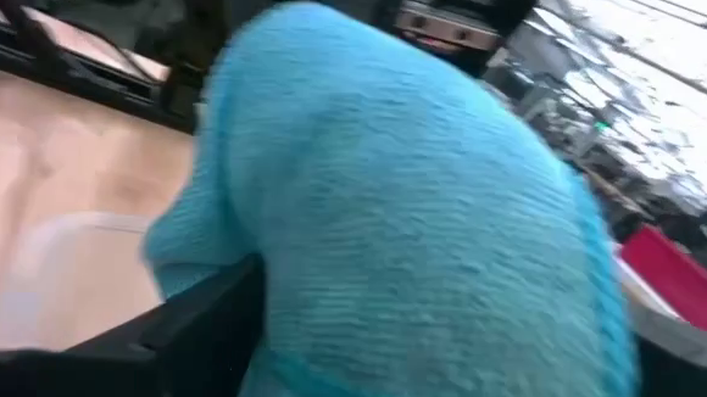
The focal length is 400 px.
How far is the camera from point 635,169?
4494 mm

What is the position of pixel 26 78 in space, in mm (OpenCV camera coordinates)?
(-369, -135, 440)

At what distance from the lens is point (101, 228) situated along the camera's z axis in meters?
0.361

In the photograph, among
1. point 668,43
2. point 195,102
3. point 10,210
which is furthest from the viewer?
point 668,43

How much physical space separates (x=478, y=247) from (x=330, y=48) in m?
0.054

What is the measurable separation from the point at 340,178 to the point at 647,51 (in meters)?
5.595

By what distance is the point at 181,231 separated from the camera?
0.345 ft

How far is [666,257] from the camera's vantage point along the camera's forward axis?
1.700 m

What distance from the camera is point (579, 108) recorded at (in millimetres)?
4828

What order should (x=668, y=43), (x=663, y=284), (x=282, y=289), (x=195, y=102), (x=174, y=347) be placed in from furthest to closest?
(x=668, y=43) → (x=663, y=284) → (x=195, y=102) → (x=282, y=289) → (x=174, y=347)

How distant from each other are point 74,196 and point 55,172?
1.32 inches

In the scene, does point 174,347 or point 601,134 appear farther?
point 601,134

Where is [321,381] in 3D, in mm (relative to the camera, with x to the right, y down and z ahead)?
(-6, 33, 70)

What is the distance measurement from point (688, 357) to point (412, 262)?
4.3 centimetres

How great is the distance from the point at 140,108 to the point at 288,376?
0.527 m

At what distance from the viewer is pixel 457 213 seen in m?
0.066

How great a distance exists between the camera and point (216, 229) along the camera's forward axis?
10.1cm

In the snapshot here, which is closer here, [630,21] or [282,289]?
[282,289]

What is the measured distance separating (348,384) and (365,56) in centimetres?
6.5

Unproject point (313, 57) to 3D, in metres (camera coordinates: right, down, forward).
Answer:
(-0.009, -0.031, 0.088)

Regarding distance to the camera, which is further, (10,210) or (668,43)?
(668,43)

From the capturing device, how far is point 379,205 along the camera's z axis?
0.236 ft

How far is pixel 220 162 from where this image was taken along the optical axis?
98 mm
